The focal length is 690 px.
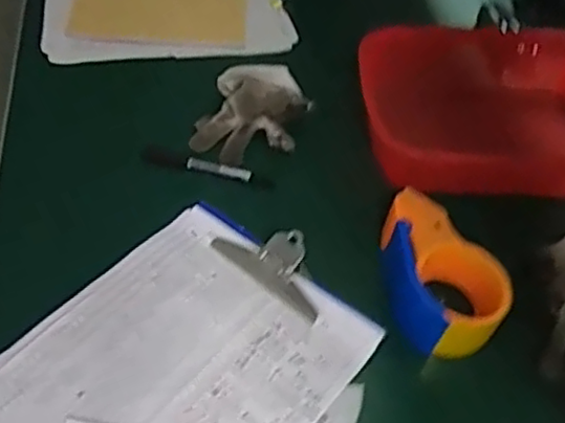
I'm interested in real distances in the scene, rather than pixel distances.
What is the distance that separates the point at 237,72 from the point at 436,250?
32.8 cm

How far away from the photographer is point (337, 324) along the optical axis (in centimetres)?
59.2

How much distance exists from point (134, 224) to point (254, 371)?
0.974 ft

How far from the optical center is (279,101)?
30.17 inches

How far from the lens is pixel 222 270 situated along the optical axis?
2.037 feet

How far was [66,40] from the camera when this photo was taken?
84.6 centimetres

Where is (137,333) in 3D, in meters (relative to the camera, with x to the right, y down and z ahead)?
(-0.120, 0.101, 0.570)

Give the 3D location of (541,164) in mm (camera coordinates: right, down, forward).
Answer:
(233, -42, 634)

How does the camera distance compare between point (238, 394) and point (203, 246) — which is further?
point (203, 246)

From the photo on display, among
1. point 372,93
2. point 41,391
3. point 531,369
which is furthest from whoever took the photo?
point 372,93

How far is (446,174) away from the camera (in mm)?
651

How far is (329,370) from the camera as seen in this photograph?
56.3 cm

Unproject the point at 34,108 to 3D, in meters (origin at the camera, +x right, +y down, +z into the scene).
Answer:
(-0.299, -0.124, 0.827)

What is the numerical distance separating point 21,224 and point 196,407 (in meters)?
0.365

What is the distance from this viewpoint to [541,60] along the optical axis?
85.9 cm

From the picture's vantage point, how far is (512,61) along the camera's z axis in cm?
87.8

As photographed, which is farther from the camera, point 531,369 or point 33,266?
point 33,266

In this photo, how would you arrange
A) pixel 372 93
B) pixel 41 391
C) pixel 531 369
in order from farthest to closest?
pixel 372 93, pixel 531 369, pixel 41 391

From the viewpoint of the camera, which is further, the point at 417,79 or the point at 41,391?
the point at 417,79

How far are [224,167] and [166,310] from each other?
0.613 feet

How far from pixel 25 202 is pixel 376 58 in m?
0.420

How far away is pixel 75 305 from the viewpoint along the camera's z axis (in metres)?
0.581

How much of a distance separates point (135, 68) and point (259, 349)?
425 millimetres
